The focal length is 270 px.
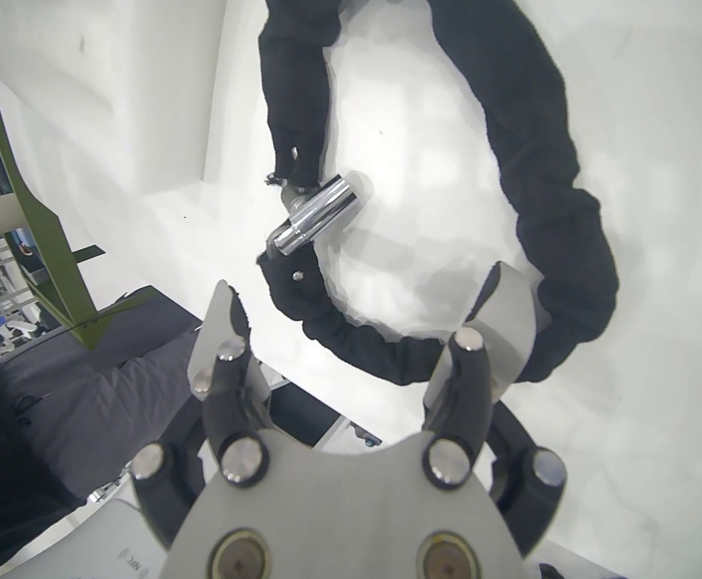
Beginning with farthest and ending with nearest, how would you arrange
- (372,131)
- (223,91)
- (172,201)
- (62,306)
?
1. (62,306)
2. (172,201)
3. (223,91)
4. (372,131)

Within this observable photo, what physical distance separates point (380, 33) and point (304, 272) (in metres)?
0.119

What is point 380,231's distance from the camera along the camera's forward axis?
154 mm

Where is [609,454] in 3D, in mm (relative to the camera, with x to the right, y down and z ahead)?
(153, 98, 153)

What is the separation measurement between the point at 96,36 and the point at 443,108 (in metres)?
0.236

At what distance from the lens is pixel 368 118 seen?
126mm

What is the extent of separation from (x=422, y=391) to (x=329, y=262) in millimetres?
114

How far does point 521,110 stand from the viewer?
0.288ft

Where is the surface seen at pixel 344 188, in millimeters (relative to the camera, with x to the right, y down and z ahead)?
(-3, -50, 134)

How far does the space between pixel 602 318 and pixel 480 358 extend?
0.073 metres

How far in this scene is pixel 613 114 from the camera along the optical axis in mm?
88

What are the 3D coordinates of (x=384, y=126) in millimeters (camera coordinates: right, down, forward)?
(16, -78, 125)

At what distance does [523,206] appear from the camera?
10.3 cm

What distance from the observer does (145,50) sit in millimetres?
114

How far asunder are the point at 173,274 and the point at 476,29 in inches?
12.47

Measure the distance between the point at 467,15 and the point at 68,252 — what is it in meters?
0.806

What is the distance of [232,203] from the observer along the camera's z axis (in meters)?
0.195

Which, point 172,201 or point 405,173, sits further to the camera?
point 172,201

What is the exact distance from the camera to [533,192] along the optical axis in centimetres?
9.8

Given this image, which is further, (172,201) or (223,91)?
(172,201)

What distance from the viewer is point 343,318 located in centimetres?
18.7

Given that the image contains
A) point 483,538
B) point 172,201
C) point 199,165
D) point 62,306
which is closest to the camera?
point 483,538

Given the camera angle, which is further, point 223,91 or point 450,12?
point 223,91
